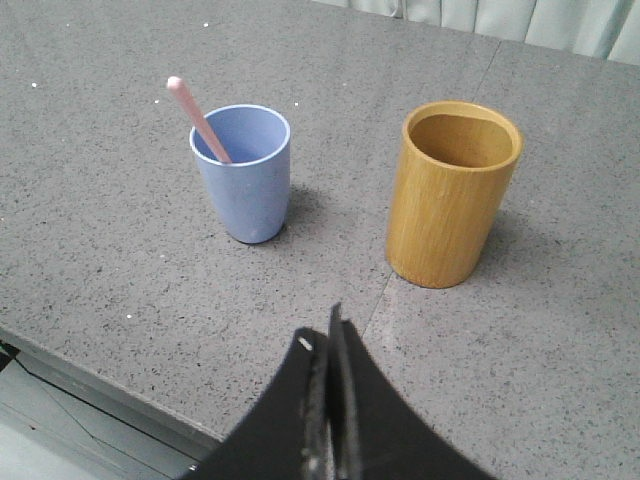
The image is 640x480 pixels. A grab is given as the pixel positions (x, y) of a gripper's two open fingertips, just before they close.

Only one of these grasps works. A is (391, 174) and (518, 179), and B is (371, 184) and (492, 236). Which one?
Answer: A

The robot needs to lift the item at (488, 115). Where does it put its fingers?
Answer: [[393, 154], [516, 180]]

